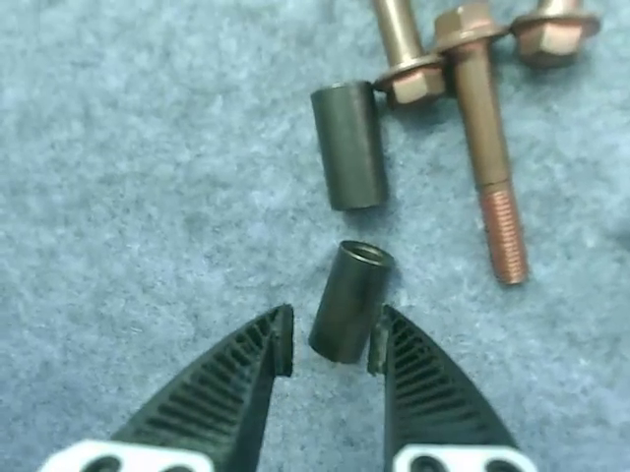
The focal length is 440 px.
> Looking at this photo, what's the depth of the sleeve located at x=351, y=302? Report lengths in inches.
5 in.
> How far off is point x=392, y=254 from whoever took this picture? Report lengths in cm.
14 cm.
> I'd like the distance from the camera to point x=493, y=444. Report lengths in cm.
8 cm.
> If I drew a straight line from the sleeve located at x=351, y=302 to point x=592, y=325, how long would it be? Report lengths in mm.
68 mm.
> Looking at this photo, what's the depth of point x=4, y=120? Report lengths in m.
0.16 m.
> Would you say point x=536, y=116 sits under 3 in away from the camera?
No.
